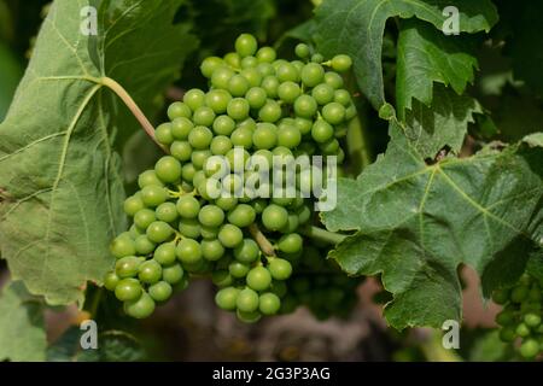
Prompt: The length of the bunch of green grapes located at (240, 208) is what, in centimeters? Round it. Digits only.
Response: 16

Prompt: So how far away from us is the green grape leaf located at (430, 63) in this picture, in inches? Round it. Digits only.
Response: 26

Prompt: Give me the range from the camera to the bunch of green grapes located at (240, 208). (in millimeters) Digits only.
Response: 646

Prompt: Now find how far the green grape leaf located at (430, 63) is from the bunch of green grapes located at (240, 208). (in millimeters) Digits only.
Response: 120

